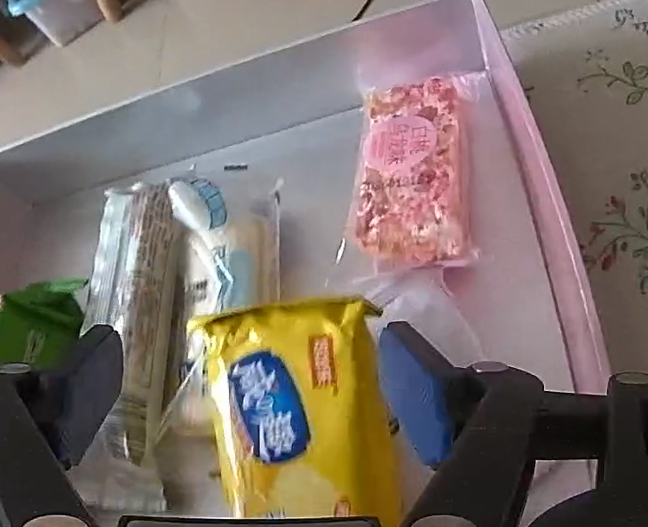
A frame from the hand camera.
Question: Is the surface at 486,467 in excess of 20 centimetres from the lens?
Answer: nope

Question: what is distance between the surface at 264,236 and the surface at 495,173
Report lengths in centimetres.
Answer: approx. 9.0 centimetres

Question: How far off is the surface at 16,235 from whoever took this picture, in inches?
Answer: approx. 12.2 inches

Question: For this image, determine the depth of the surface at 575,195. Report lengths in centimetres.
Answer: approx. 22.9 centimetres

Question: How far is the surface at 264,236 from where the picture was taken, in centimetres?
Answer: approx. 23.9 centimetres

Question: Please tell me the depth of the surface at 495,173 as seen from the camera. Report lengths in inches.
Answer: approx. 9.6 inches

